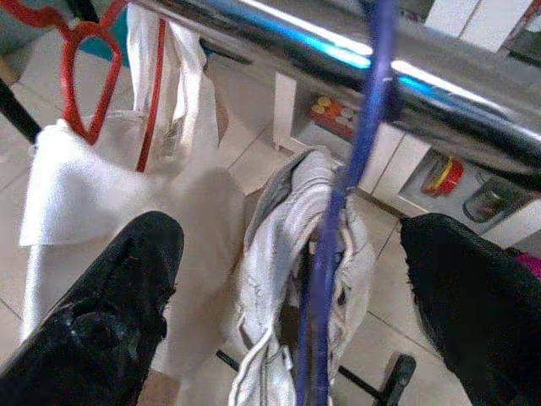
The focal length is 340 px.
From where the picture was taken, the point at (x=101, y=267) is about 7.2 cm away.
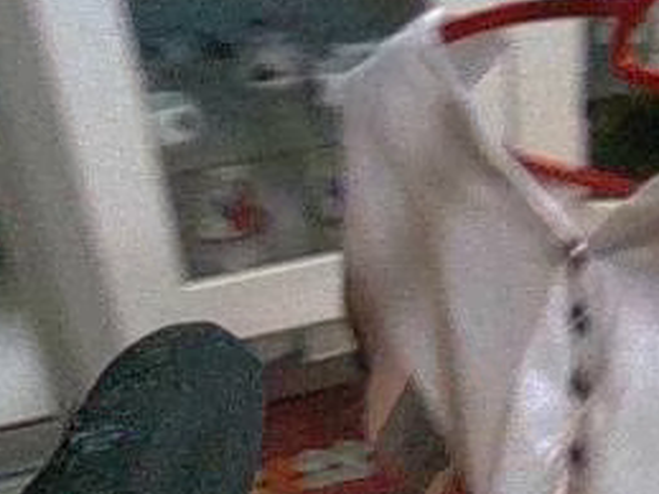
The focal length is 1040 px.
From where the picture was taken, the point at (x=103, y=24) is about 78.3 cm away.
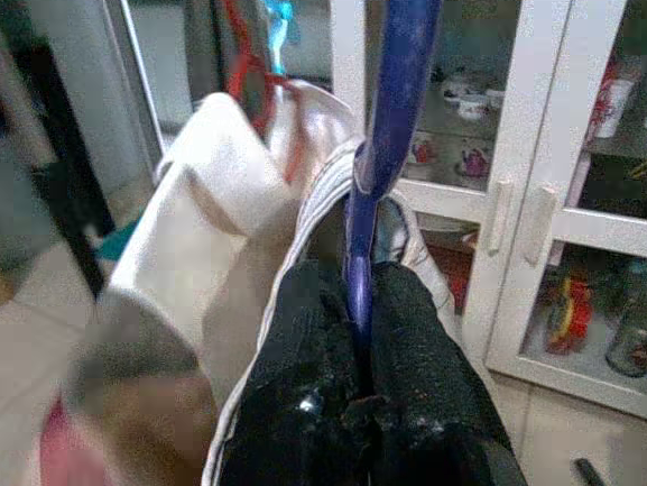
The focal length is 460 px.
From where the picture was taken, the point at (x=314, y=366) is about 6.3 cm away.
